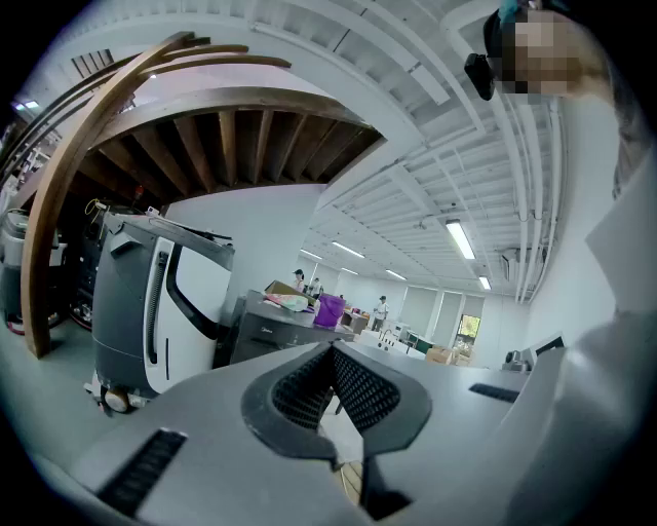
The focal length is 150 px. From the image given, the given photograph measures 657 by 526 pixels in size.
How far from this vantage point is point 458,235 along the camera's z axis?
1.73m

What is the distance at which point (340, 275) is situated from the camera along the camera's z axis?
598.1 centimetres

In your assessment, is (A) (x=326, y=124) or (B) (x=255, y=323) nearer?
(B) (x=255, y=323)

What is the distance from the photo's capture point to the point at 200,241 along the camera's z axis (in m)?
0.61

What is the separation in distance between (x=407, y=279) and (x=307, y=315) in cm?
532.1

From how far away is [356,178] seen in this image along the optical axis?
1722 mm

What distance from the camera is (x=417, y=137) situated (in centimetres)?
93.5

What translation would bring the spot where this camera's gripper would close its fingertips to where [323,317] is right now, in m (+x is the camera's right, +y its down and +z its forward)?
(-0.027, 0.245, 0.730)

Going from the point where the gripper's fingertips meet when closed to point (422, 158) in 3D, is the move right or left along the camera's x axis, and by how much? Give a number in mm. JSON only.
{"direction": "right", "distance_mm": 820}

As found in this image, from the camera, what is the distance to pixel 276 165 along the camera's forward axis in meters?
1.49

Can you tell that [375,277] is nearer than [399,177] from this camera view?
No

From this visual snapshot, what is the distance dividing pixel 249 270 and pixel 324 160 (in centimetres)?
160.0

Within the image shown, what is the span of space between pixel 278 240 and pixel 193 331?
1539 millimetres

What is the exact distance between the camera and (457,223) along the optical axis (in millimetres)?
1532

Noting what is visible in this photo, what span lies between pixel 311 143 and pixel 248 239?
4.190 ft

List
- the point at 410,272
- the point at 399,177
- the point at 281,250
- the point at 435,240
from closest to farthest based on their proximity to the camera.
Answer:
the point at 399,177 → the point at 281,250 → the point at 435,240 → the point at 410,272

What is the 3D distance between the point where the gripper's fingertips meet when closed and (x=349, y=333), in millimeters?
786

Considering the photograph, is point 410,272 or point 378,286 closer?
point 410,272

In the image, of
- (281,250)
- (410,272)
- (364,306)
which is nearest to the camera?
(281,250)

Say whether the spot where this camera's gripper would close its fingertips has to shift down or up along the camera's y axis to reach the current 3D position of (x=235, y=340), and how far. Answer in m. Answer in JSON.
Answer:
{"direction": "down", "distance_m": 0.280}

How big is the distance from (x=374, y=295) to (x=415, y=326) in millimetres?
1913

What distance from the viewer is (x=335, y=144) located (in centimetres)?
133.9

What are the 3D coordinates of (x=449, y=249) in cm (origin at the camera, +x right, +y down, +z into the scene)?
(255.0, -32.7, 275.6)

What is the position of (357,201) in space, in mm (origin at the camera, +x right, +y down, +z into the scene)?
(534, -1102, 2580)

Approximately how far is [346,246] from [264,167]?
3.44 m

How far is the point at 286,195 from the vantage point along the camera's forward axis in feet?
6.39

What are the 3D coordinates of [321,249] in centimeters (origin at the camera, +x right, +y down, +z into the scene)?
(-18.4, -52.8, 522.3)
